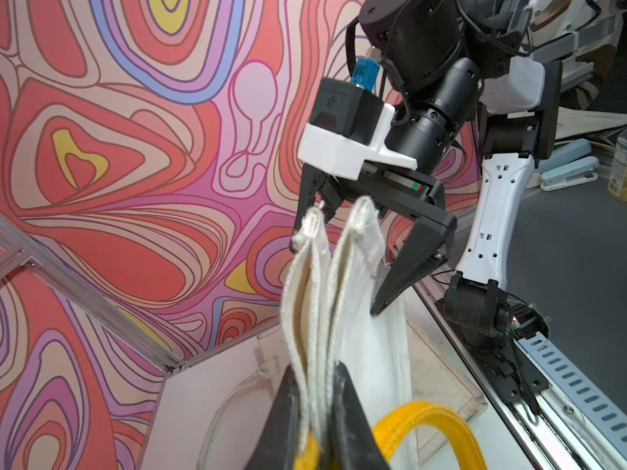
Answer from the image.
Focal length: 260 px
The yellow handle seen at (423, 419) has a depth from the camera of 114 mm.
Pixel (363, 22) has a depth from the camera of 190 mm.
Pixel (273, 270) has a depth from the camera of 714 mm.
